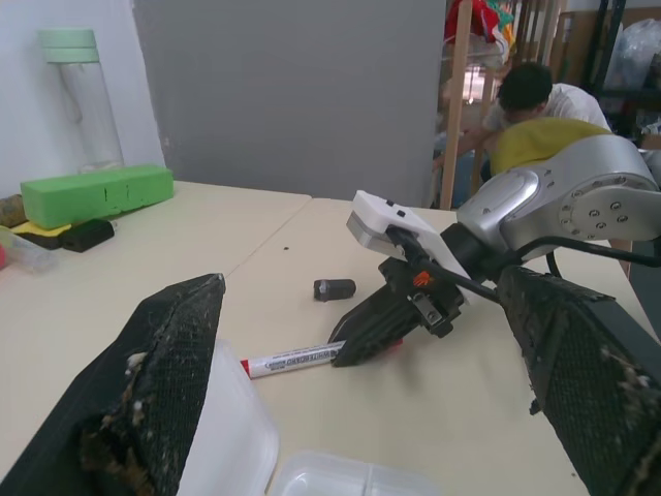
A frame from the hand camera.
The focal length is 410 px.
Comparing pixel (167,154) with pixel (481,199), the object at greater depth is pixel (167,154).
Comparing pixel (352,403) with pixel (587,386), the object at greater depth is pixel (352,403).
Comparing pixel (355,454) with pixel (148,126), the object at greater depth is pixel (148,126).
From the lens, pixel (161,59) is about 876 mm away.
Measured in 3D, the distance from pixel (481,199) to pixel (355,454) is 189 mm.
